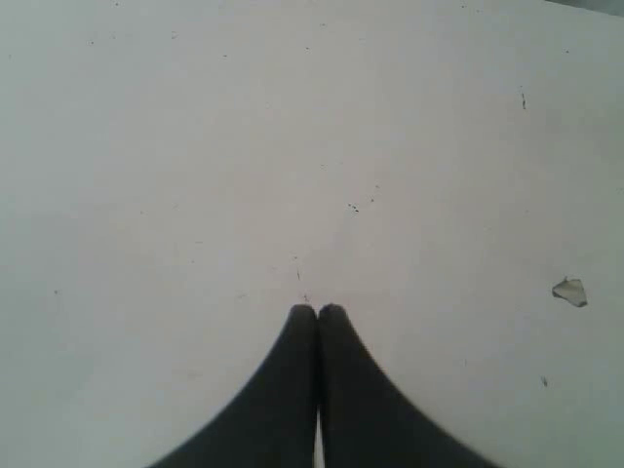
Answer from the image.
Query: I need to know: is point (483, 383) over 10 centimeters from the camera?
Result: Yes.
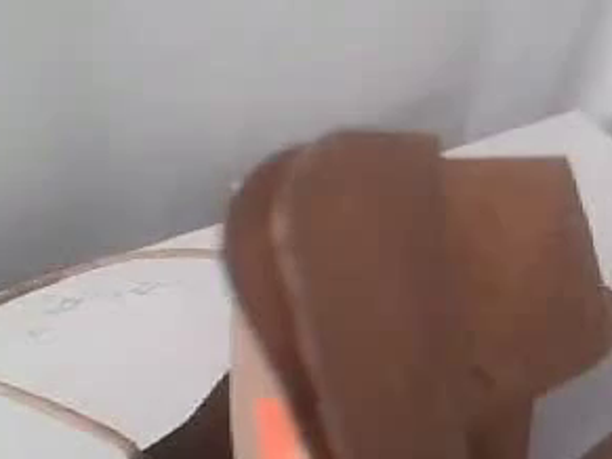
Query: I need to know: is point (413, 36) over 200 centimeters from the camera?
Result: No.
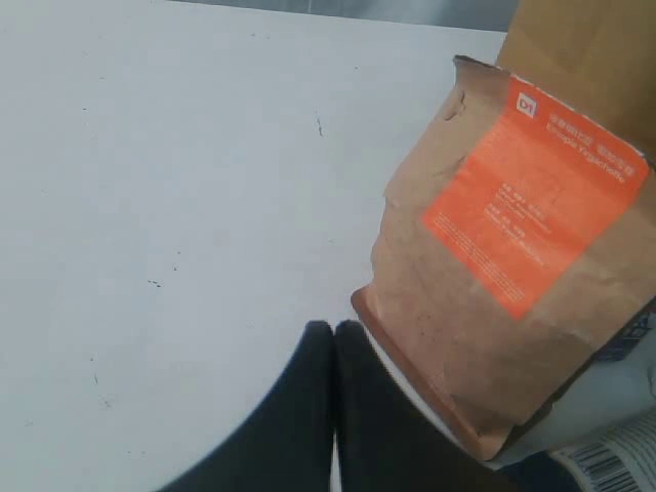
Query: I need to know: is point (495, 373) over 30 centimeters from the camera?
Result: No.
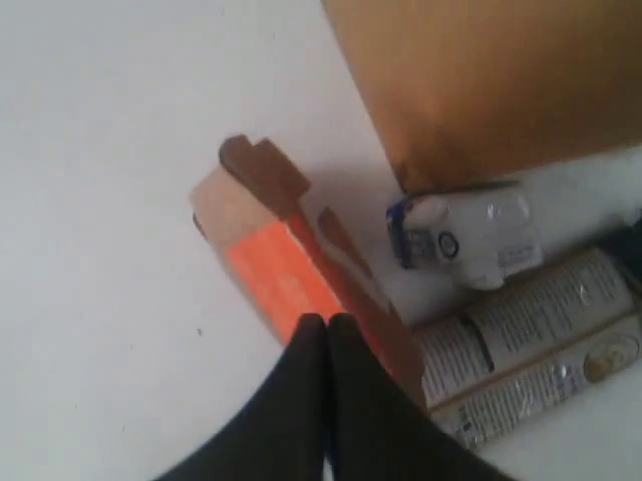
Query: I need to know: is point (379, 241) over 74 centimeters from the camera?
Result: No.
